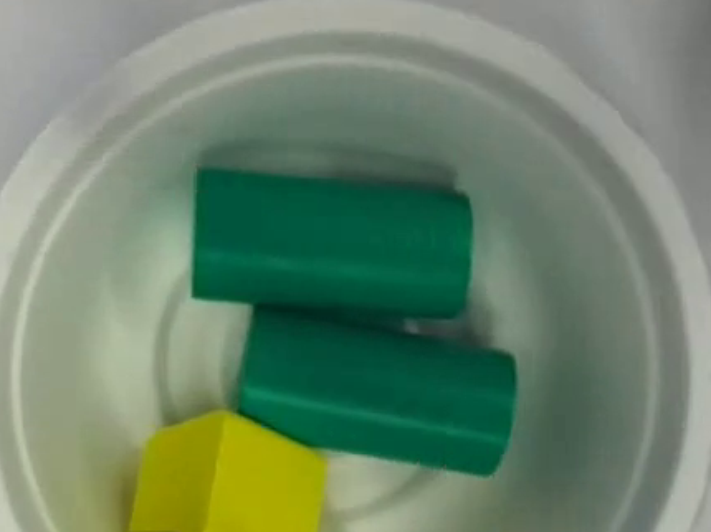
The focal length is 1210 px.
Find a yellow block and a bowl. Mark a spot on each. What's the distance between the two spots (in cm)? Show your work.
Yellow block: pixel (232, 506), depth ≈ 25.6 cm
Bowl: pixel (584, 251), depth ≈ 26.6 cm
Gap in the image plane ≈ 9.5 cm
Depth gap = 26.6 − 25.6 = 1.0 cm
Straight-line distance = √(gap in the image plane² + depth gap²) = √(9.5² + 1.0²) = 9.6 cm
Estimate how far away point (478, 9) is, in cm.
28.8
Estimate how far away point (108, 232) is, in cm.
26.0
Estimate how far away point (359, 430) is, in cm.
27.1
